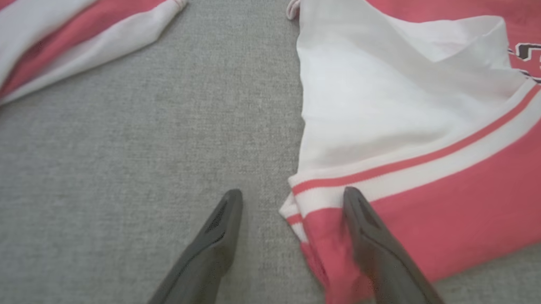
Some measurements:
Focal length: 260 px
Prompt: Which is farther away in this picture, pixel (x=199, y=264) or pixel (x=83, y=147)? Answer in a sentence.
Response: That would be pixel (x=83, y=147).

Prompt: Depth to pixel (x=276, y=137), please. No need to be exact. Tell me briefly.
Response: Estimated at 12 centimeters.

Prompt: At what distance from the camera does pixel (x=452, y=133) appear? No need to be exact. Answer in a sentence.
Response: I'd say 11 centimeters.

